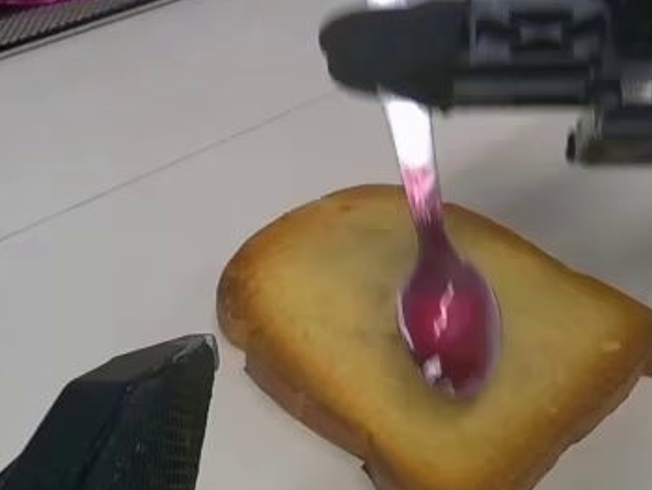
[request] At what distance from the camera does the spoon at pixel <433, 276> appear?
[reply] 20.8 centimetres
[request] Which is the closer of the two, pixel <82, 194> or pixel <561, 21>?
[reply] pixel <561, 21>
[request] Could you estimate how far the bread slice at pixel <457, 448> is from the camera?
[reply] 18.9 centimetres
